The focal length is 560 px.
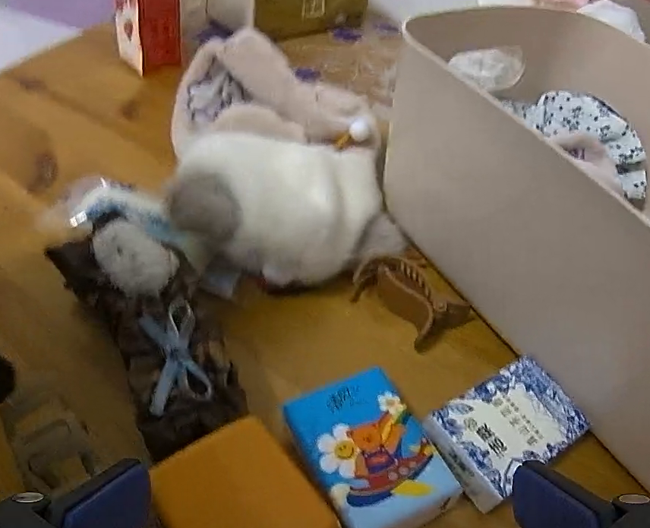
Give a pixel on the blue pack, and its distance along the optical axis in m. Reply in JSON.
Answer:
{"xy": [365, 453], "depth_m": 0.207}

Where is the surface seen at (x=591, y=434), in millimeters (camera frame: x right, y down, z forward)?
(130, 80, 244)

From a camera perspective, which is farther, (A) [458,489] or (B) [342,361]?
(B) [342,361]

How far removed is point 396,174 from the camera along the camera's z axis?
29.7cm

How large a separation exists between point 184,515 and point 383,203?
0.676 ft

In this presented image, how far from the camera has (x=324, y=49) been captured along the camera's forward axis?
50.4 centimetres

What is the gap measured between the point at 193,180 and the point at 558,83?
0.886ft

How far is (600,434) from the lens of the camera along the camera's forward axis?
0.750 feet

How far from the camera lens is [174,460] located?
0.592 ft

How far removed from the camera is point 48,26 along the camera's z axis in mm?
760

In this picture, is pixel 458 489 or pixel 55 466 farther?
pixel 458 489

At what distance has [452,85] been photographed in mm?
228

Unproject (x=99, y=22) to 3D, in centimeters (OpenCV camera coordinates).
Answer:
(-31.0, -34.2, 69.3)

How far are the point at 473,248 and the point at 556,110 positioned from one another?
168 millimetres

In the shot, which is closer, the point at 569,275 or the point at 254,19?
the point at 569,275

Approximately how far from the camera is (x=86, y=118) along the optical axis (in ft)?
1.29

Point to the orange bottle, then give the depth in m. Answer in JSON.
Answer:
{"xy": [252, 521], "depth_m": 0.168}

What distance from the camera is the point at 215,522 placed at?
16.7 cm

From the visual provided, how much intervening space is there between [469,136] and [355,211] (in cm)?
7.5
